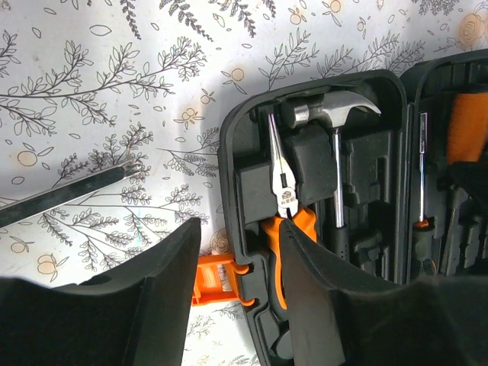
Would a leftward swipe starting at the pliers at (x=284, y=183), as seen by the camera, head toward the screwdriver at (x=422, y=262)?
no
Sliding the screwdriver at (x=422, y=262) straight sideways out of the frame, which way is the shorter trip, right or left?
right
If the gripper ignored the item closer to the image's top edge, which of the pliers at (x=284, y=183) or the screwdriver at (x=422, y=262) would it pick?
the screwdriver
